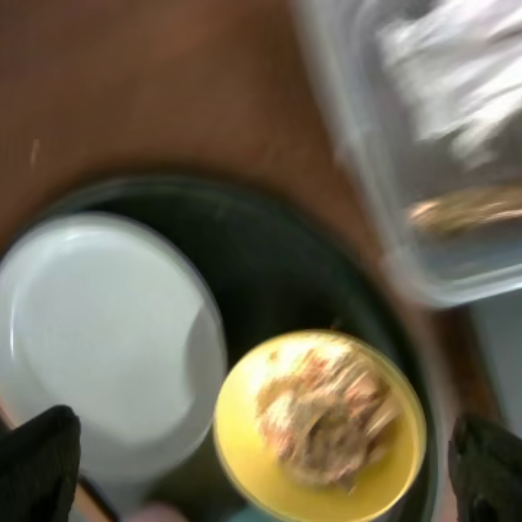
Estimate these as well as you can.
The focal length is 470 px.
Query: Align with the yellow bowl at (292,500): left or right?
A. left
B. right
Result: B. right
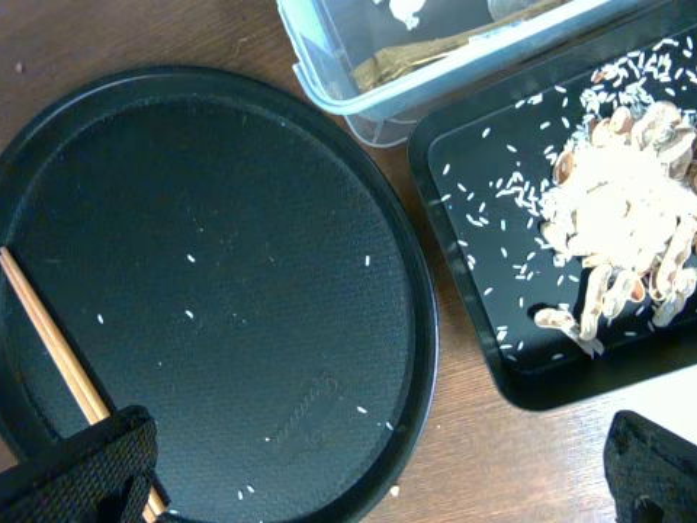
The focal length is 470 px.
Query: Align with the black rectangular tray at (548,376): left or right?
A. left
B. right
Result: B. right
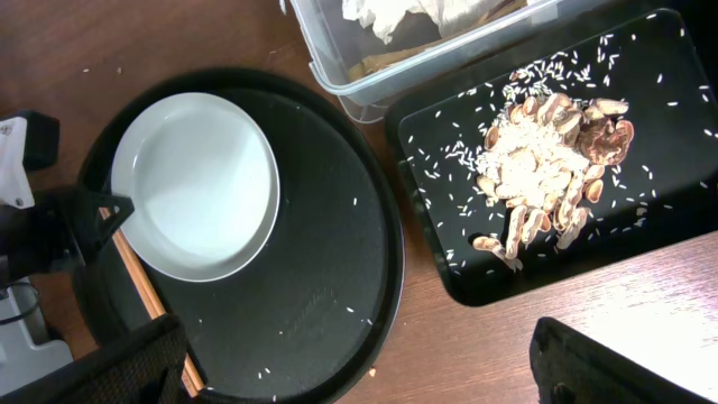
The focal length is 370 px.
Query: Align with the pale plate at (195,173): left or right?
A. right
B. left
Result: B. left
